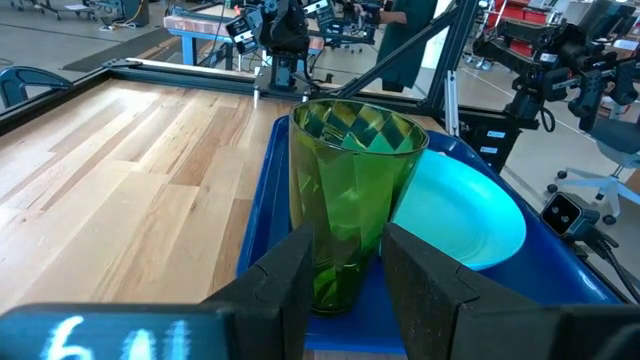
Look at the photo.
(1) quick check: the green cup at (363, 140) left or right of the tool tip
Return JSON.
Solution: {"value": "right"}
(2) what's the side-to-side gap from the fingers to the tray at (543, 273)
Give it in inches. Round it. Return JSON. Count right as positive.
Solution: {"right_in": 9}
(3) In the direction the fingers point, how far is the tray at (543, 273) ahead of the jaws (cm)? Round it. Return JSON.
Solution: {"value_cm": 20}
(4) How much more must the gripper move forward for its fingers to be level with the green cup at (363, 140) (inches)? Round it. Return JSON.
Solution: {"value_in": 6}
